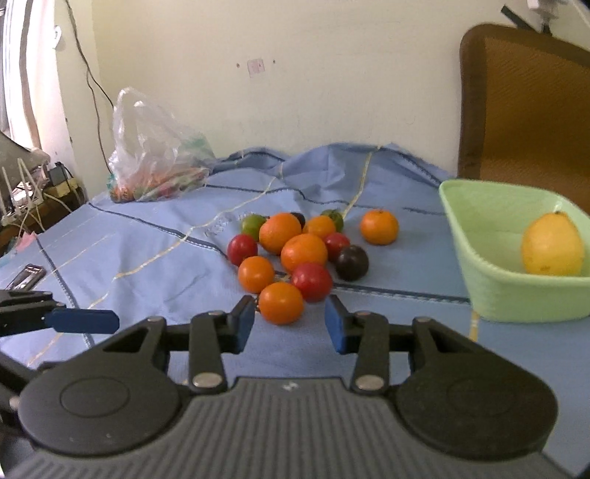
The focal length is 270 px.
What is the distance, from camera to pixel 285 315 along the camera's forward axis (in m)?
0.176

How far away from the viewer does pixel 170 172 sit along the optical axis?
0.485 meters

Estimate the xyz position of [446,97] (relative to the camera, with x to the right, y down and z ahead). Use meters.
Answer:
(0.237, -0.208, 0.326)

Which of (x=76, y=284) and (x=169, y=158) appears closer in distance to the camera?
(x=76, y=284)

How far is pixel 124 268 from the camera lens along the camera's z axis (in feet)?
0.895

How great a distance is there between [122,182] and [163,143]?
0.408 feet

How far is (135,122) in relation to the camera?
0.438 meters

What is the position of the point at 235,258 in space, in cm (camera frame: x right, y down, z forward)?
(-4.9, 2.1, 24.9)

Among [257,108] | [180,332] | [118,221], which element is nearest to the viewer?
[180,332]

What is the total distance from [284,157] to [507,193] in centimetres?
37.5

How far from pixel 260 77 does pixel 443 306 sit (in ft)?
1.528

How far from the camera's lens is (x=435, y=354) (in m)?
0.062

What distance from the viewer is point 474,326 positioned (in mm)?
151

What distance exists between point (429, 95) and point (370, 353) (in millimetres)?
410

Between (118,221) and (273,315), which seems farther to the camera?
(118,221)

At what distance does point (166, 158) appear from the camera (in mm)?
480

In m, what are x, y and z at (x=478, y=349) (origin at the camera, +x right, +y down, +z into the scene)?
(0.055, 0.033, 0.061)

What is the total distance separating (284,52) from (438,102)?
0.269m

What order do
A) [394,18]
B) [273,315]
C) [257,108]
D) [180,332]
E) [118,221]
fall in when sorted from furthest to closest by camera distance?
[257,108] → [118,221] → [394,18] → [273,315] → [180,332]

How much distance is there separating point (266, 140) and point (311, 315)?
0.405 meters

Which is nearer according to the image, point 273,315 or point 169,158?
point 273,315

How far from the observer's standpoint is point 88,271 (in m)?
0.283

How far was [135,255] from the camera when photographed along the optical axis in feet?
0.989
